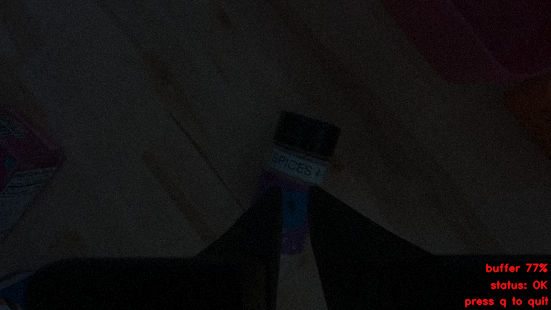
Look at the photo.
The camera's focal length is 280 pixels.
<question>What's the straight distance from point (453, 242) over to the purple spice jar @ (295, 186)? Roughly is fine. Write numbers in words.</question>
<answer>fourteen centimetres</answer>
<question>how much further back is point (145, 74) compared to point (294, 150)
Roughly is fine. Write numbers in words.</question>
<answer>five centimetres</answer>
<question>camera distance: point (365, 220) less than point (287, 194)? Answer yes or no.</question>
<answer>yes</answer>
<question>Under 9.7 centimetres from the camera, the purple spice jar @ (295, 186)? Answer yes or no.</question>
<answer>no</answer>
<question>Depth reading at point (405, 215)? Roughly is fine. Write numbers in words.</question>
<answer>twenty-two centimetres</answer>
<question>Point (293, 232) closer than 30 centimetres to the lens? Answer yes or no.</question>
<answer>yes</answer>
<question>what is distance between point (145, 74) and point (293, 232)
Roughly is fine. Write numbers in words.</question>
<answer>eighteen centimetres</answer>
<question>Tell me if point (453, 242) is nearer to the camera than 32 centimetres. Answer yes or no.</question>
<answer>yes</answer>
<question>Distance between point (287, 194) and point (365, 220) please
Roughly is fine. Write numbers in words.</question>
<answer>eleven centimetres</answer>
